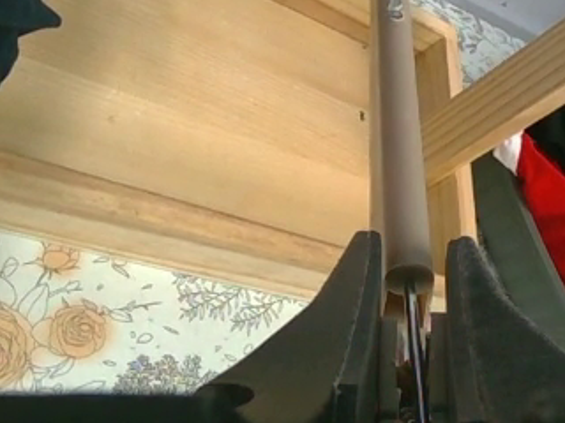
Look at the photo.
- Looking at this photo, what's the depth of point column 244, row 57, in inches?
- Maybe 20.7 inches.
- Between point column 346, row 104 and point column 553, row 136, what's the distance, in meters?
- 0.193 meters or so.
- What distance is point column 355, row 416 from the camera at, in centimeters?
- About 8.0 centimeters.
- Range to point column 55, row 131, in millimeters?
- 434 millimeters, roughly.
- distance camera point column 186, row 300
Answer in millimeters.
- The depth is 441 millimeters.
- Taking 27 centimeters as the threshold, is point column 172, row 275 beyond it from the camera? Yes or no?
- Yes.
